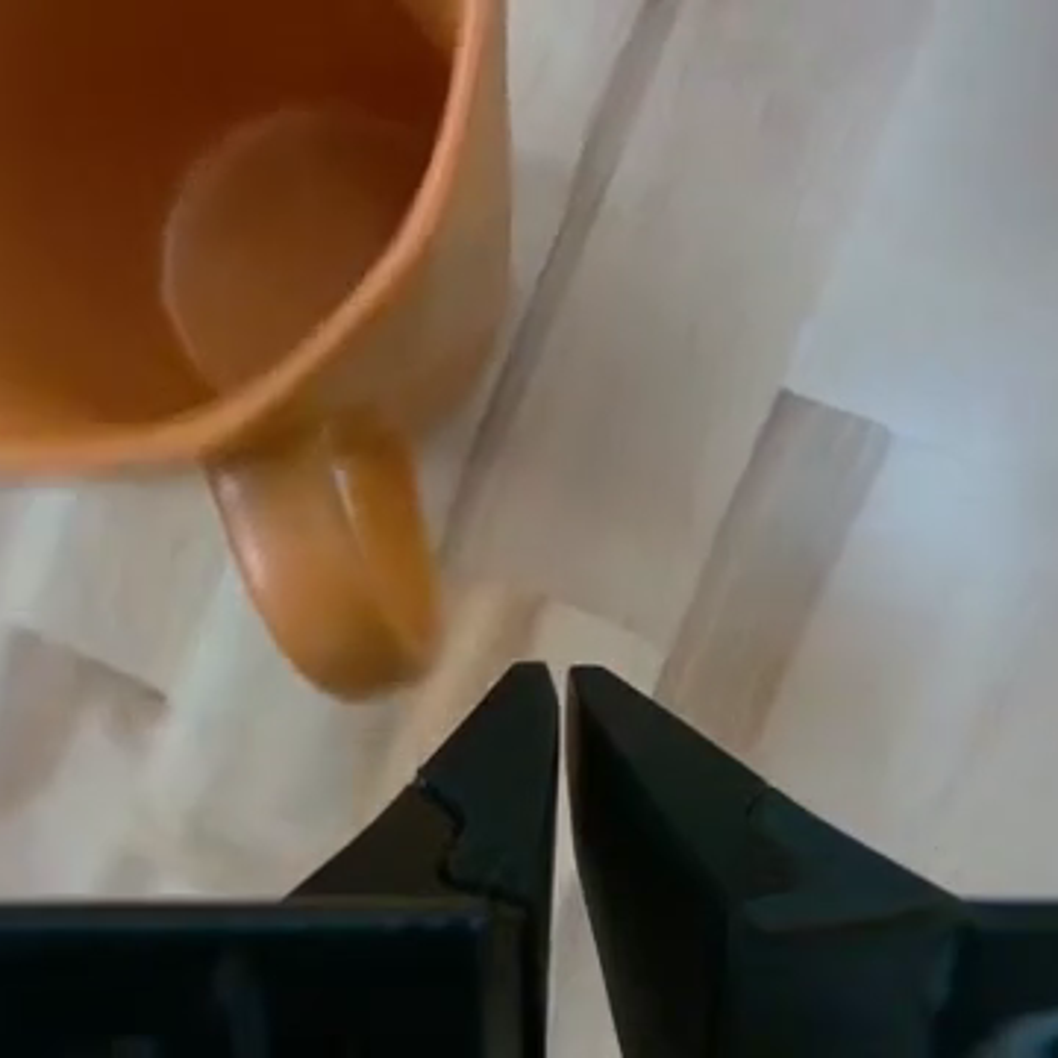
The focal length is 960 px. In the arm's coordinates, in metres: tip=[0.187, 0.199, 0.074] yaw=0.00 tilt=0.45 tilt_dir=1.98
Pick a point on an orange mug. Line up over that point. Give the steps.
Orange mug: pixel (83, 239)
Spot straight below the gripper: (606, 656)
Offset right in the image ≈ -0.087 m
Offset up in the image ≈ 0.075 m
Image right, in the arm's axes = (cos(yaw), sin(yaw)) = (cos(0.00), sin(0.00)) = (1.000, 0.000)
Image up, in the arm's axes = (-sin(yaw), cos(yaw)) = (0.000, 1.000)
Move = offset right × image right + offset up × image up = -0.087 × (1.000, 0.000) + 0.075 × (0.000, 1.000) = (-0.087, 0.075) m
Target = tip + move = (0.187, 0.199) + (-0.087, 0.075) = (0.100, 0.274) m
Length of the move = √((-0.087)² + 0.075²) = 0.115 m
Lined up before moving (within 0.02 m)? 0.115 ≥ 0.02, so no
